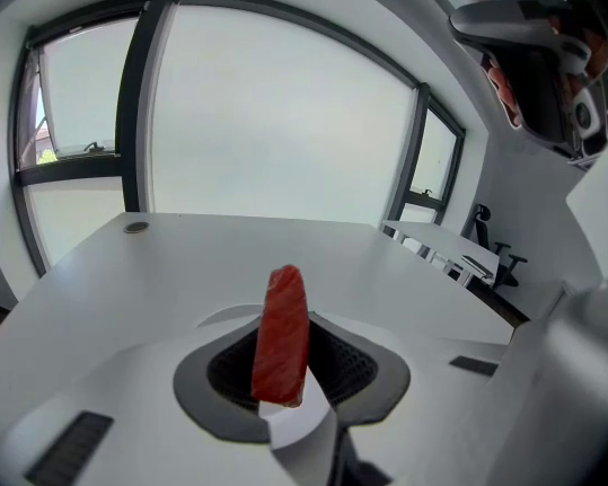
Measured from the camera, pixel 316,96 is 27.2 in away.
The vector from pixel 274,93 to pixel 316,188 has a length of 21.5 in.
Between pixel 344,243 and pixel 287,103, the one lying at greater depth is pixel 287,103.
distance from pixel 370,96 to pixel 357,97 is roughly 4.4 in
